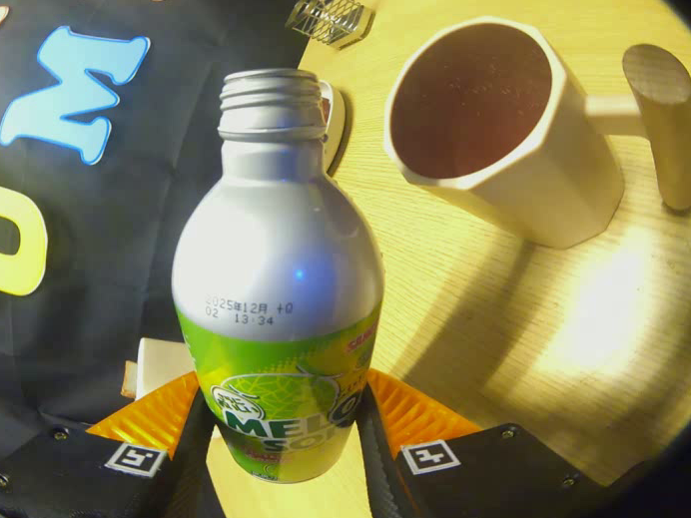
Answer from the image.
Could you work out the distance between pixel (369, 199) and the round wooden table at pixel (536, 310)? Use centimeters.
They're about 19.9 cm apart.
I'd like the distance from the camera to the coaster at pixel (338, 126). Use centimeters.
I'd say 36.8 cm.
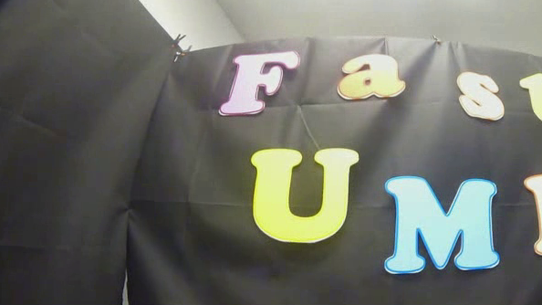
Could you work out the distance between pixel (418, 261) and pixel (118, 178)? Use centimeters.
They're about 100.0 cm apart.
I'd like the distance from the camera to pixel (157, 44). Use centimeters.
I'd say 117.6 cm.
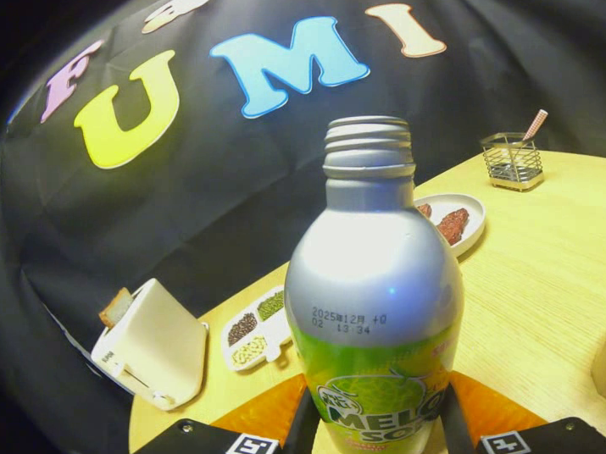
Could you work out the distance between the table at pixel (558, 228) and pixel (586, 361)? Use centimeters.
They're about 22.2 cm apart.
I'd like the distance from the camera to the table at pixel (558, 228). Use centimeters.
I'd say 24.2 cm.
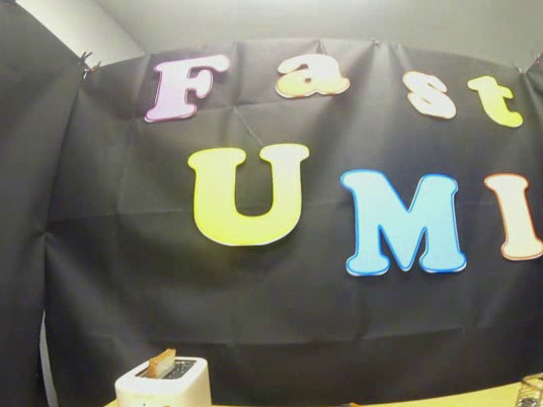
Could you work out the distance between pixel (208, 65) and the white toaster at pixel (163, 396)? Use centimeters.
They're about 109.1 cm apart.
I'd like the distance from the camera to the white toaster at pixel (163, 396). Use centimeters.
I'd say 35.3 cm.
